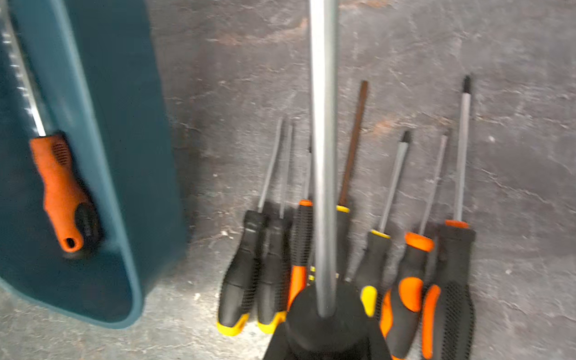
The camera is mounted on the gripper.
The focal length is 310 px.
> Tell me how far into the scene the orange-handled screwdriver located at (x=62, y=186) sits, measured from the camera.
Somewhere near 27.4 cm.
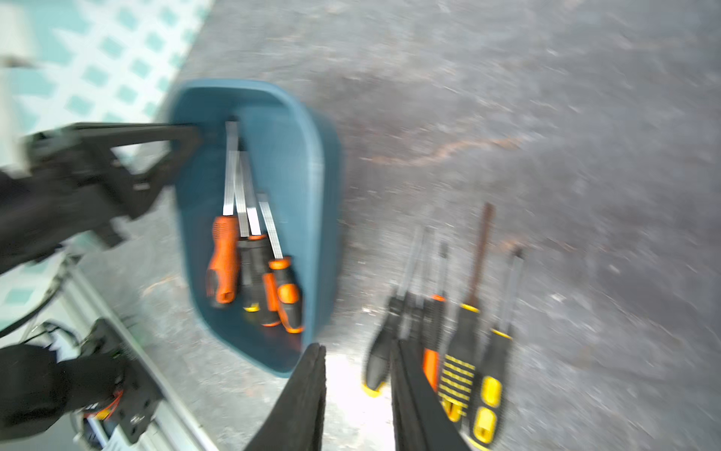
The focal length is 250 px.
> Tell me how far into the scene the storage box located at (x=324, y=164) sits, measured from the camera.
Somewhere near 17.4 cm.
